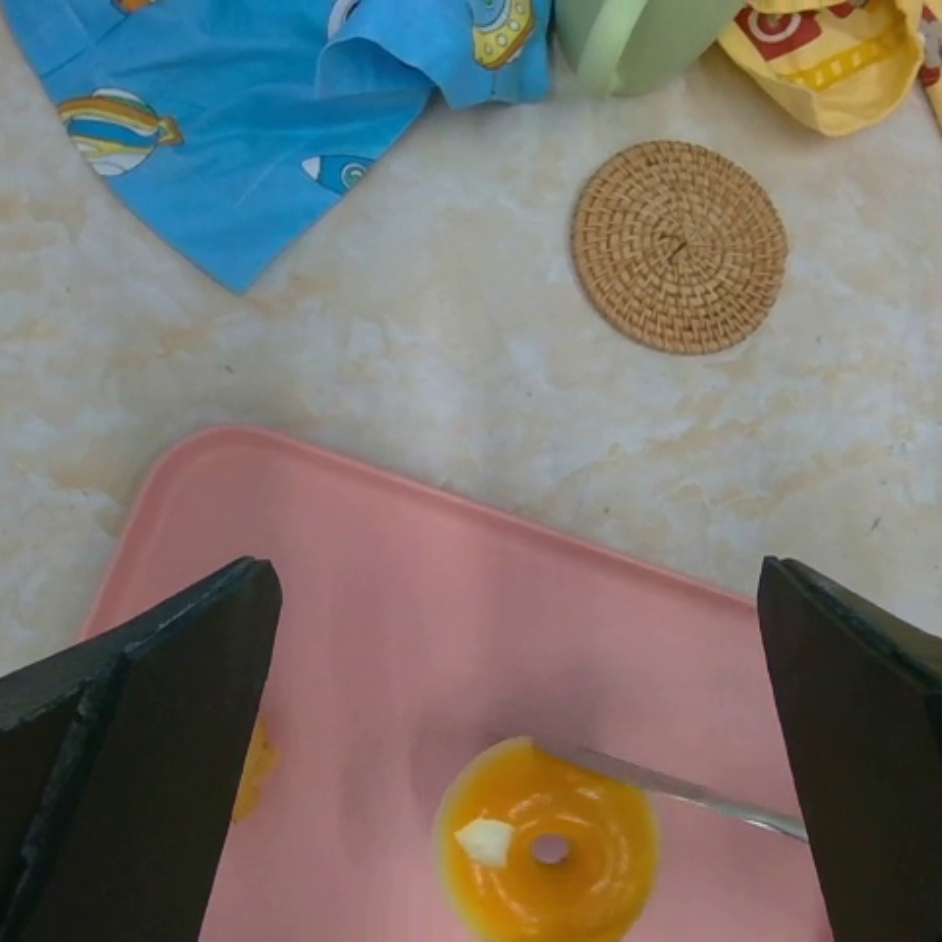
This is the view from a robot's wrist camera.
**Question:** which direction should the gripper slide sideways so it gets closer to the woven coaster at pixel <676, 226>?
(A) right (B) left
**Answer:** (A)

**Question:** Would you say the orange round pastry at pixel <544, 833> or the pink tray at pixel <479, 632> is farther from the gripper's fingertips?
(A) the orange round pastry (B) the pink tray
**Answer:** (B)

**Question:** Compared with the woven coaster at pixel <676, 226>, is the pink tray at pixel <479, 632> down or up in the picture?
(A) down (B) up
**Answer:** (A)

**Question:** Seen from the camera, does the orange round pastry have to move closer or farther to get over to the woven coaster at pixel <676, 226>?
(A) farther (B) closer
**Answer:** (A)

